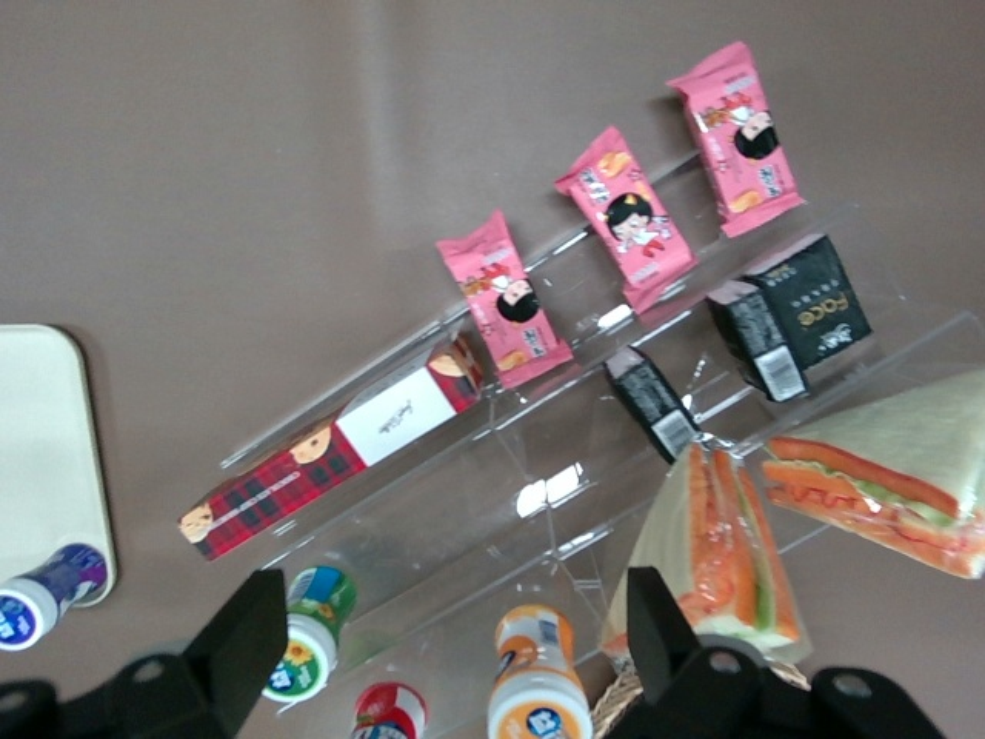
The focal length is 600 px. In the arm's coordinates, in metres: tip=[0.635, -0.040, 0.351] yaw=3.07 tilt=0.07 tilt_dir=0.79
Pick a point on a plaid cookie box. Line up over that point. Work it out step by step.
Plaid cookie box: pixel (439, 384)
Spot straight below the gripper: (506, 369)
Gap right in the image ≈ -0.043 m
Gap up in the image ≈ 0.000 m
Image right, in the arm's axes = (cos(yaw), sin(yaw)) = (cos(3.07), sin(3.07)) = (-0.997, 0.072)
Image up, in the arm's axes = (-sin(yaw), cos(yaw)) = (-0.072, -0.997)
Move = gap right × image right + gap up × image up = -0.043 × (-0.997, 0.072) + 0.000 × (-0.072, -0.997) = (0.043, -0.003) m
Target = tip + move = (0.635, -0.040) + (0.043, -0.003) = (0.678, -0.043) m
Distance to move = √(0.043² + (-0.003)²) = 0.043 m
Lined up before moving (within 0.02 m)? 0.043 ≥ 0.02, so no
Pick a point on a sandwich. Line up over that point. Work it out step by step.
Sandwich: pixel (890, 468)
Spot straight below the gripper: (506, 369)
Gap right in the image ≈ 0.168 m
Gap up in the image ≈ -0.007 m
Image right, in the arm's axes = (cos(yaw), sin(yaw)) = (cos(3.07), sin(3.07)) = (-0.997, 0.072)
Image up, in the arm's axes = (-sin(yaw), cos(yaw)) = (-0.072, -0.997)
Move = gap right × image right + gap up × image up = 0.168 × (-0.997, 0.072) + (-0.007) × (-0.072, -0.997) = (-0.167, 0.019) m
Target = tip + move = (0.635, -0.040) + (-0.167, 0.019) = (0.468, -0.021) m
Distance to move = √((-0.167)² + 0.019²) = 0.168 m
Lined up before moving (within 0.02 m)? 0.168 ≥ 0.02, so no
